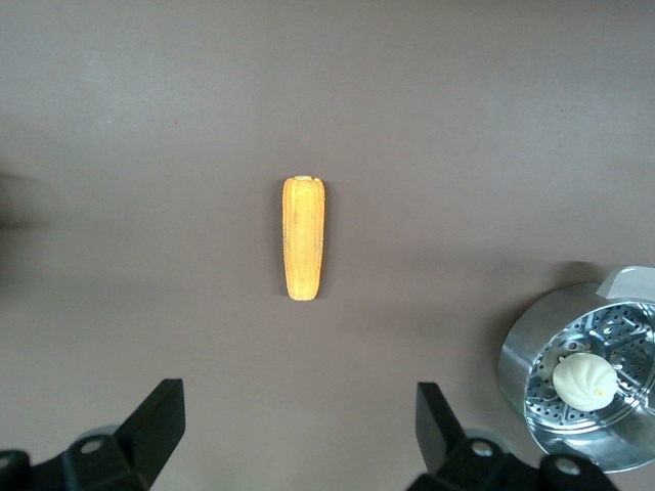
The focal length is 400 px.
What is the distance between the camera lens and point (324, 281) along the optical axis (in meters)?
0.531

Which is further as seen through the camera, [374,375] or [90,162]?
[374,375]

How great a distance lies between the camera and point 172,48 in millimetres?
463

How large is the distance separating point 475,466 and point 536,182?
0.490m

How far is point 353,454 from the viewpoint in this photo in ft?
1.941

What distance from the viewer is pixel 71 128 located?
1.574 ft

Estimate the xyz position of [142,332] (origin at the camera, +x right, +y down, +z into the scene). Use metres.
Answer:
(-0.257, 0.118, 0.541)

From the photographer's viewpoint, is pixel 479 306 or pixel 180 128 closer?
pixel 180 128

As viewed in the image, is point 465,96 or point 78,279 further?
point 78,279

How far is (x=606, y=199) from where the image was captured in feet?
1.686

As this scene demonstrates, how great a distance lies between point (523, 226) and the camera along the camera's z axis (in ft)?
1.705

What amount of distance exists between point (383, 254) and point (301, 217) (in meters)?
0.128

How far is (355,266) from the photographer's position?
527 millimetres

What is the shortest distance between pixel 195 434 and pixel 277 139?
438mm

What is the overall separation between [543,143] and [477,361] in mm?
307

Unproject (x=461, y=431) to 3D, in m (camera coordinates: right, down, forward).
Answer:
(0.038, 0.054, 0.115)

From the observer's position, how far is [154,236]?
51.2cm
